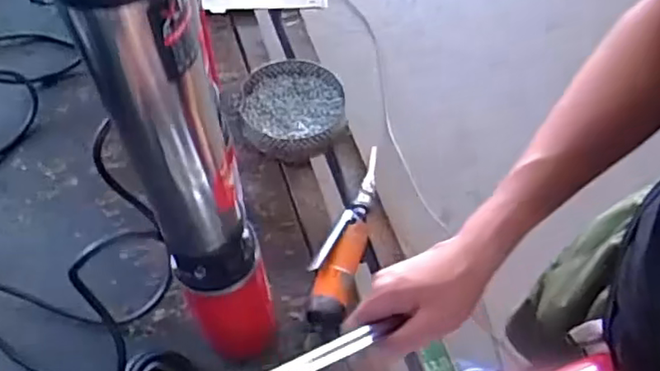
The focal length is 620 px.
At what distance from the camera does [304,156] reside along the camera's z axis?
0.803 metres

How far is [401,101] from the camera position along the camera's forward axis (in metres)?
2.390

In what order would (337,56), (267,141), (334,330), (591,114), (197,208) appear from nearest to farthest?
(197,208), (591,114), (334,330), (267,141), (337,56)

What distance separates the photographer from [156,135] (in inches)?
15.70

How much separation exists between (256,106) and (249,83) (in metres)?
0.037

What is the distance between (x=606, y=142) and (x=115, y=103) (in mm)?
371

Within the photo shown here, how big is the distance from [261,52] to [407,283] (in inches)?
21.34

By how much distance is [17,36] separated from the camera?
930mm

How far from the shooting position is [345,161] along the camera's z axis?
2.641 ft

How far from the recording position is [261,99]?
33.09 inches

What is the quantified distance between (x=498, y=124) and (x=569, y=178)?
1.998 m

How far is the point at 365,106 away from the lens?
2.375 meters

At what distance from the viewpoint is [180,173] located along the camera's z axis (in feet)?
1.394

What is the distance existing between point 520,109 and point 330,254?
1.948 meters

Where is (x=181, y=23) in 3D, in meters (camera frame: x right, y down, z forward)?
(-0.075, -0.082, 0.314)

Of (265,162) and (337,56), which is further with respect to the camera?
(337,56)

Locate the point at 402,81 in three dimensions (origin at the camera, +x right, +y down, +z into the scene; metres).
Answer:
(0.279, -0.404, 2.413)

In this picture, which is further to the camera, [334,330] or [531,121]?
[531,121]

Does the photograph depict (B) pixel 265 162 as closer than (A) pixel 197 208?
No

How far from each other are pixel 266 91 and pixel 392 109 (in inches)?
61.90

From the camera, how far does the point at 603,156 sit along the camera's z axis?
0.503 metres

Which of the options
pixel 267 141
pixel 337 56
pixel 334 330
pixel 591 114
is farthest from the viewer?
pixel 337 56

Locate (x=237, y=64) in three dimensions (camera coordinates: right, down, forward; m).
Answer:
(-0.136, -0.177, 0.913)
